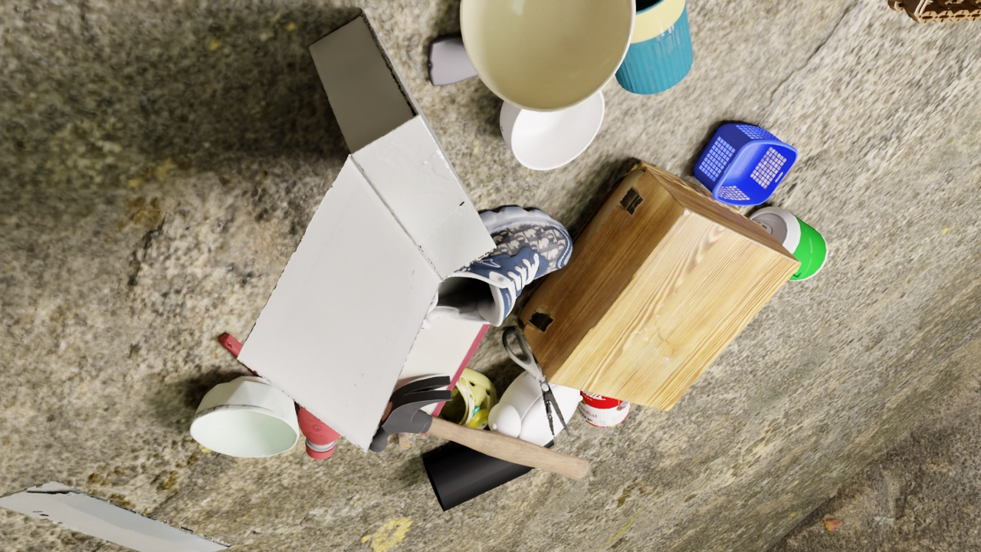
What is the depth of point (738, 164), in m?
0.869
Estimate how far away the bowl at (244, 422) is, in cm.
79.6
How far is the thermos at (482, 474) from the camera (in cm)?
111.4
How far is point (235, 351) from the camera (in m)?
0.813
